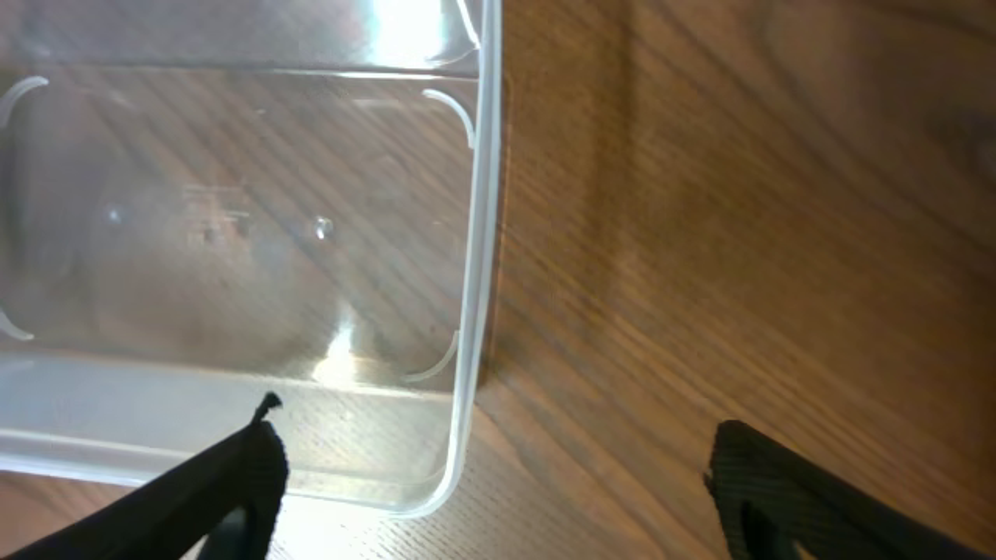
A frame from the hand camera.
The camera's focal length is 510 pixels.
### Tell me how much farther the gripper must advance to line up with the container located at 251,139.
about 0.199 m

### Which horizontal and vertical shift centers the end effector on the container located at 251,139?
0.129 m left, 0.028 m up

